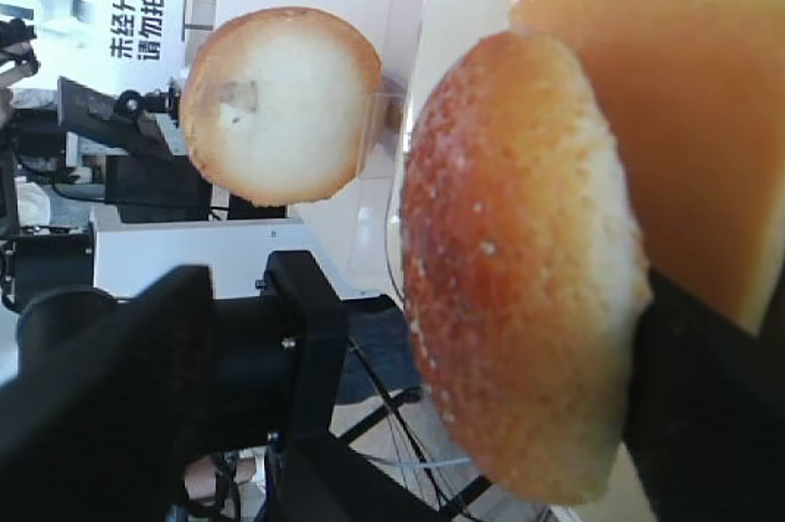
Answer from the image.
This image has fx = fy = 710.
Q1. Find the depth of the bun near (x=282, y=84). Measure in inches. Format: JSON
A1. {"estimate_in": 12.5}

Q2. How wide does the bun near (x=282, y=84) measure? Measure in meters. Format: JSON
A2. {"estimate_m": 0.082}

